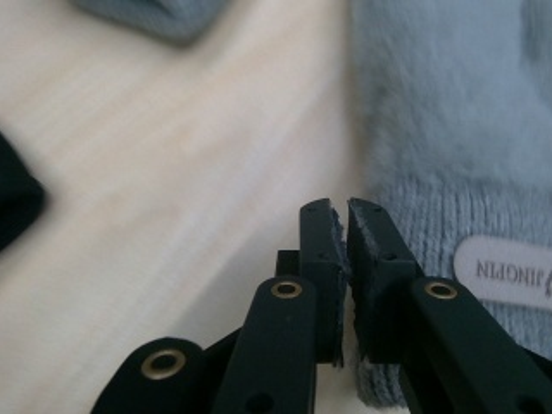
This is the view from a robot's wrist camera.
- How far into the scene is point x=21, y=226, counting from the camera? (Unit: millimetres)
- about 138 mm
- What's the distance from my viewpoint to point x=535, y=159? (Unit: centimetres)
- about 13.5 cm
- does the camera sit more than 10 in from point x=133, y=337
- no
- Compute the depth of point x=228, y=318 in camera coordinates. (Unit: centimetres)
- about 12.7 cm
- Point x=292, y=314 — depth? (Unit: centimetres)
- about 6.6 cm
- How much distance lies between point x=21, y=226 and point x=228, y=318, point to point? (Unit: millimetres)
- about 80 mm
